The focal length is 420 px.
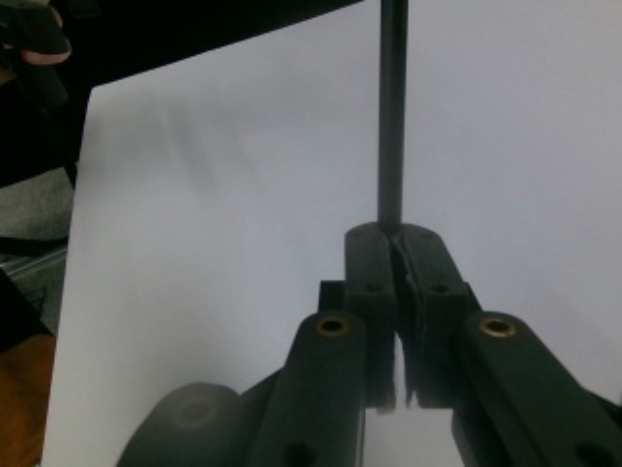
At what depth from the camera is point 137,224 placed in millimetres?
301

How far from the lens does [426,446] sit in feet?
0.54

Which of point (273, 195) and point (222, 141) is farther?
point (222, 141)

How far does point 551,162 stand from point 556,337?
0.389 feet

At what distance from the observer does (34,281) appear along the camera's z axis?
4.097 ft

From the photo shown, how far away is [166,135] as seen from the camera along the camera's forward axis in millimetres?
369

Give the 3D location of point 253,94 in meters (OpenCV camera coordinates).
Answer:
(-0.050, -0.125, 0.384)

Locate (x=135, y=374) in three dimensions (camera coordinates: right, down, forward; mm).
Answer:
(-89, 72, 223)

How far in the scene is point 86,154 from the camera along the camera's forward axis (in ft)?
1.23

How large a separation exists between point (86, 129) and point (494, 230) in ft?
1.20

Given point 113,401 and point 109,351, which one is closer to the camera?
point 113,401

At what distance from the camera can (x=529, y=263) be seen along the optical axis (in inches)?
8.10

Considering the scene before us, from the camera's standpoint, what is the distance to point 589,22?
1.092ft

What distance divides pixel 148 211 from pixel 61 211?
4.498ft

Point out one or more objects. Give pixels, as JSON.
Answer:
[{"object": "stick", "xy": [391, 115]}]

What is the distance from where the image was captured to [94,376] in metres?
0.23

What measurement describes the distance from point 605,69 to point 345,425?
0.35 metres

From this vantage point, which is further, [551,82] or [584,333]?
[551,82]
